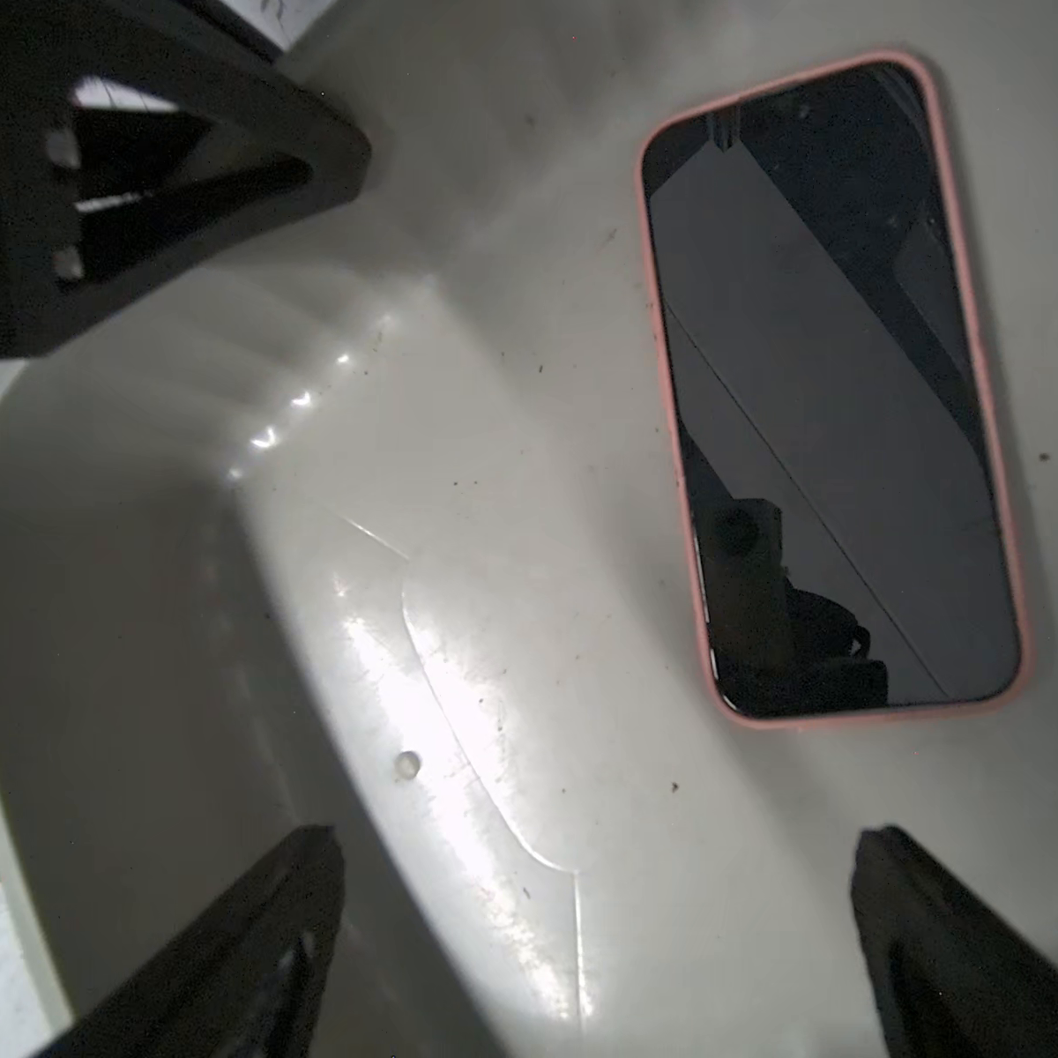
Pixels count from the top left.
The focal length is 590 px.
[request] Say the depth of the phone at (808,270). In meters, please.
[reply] 0.152 meters
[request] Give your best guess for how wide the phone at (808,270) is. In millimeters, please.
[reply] 78 millimeters
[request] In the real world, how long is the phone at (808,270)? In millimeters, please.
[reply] 153 millimeters
